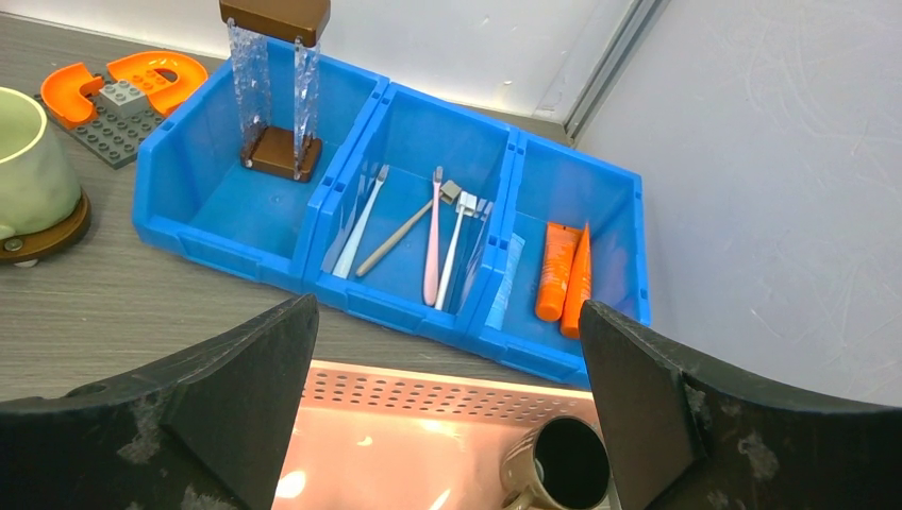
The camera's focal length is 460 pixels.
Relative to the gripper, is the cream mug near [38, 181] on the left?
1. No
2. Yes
2
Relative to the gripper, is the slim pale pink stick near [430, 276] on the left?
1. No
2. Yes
2
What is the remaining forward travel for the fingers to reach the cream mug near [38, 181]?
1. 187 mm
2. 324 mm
1
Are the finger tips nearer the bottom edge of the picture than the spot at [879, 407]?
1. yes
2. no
2
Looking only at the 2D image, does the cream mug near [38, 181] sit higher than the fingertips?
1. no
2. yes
2
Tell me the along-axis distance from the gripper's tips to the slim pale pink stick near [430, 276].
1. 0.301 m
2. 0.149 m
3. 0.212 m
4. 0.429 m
3
